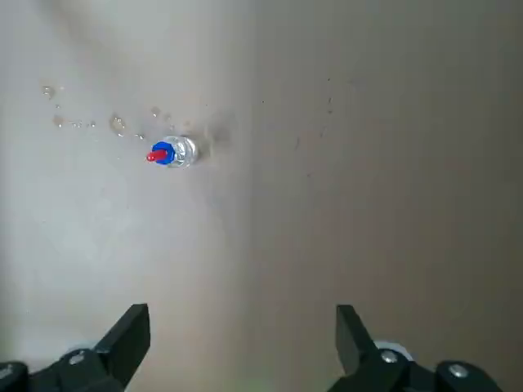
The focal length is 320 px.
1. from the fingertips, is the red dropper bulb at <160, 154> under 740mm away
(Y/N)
Y
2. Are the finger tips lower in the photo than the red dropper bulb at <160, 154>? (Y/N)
Y
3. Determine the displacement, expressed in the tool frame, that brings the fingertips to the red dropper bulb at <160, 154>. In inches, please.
5.8in left, then 3.2in up, then 13.1in forward
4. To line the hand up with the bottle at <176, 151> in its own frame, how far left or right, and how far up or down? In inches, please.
5.1in left, then 3.4in up
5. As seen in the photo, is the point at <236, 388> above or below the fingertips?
below
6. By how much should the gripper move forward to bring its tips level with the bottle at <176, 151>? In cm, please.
36.4cm
